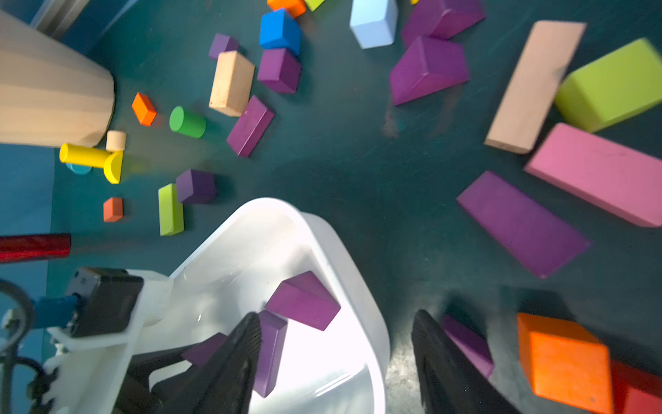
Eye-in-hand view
In the OpenGL convention, where the camera looks down the negative z axis, which object has the more negative z value, the purple cube seen at (x=279, y=74) or the orange cube seen at (x=143, y=108)?
The orange cube.
In image pixel coordinates, with x growing rightward, does the orange cube seen at (x=143, y=108) have a larger x value than the purple oblong brick seen at (x=543, y=242)?
No.
Of the orange cube seen at (x=143, y=108) or the purple oblong brick seen at (x=543, y=242), which would a left-moving sweep hit last?
The orange cube.
If a level laser beam moves downward across the image from its top, which of the purple cube seen at (x=279, y=74) or the purple oblong brick seen at (x=543, y=242) does it cross first?
The purple cube.
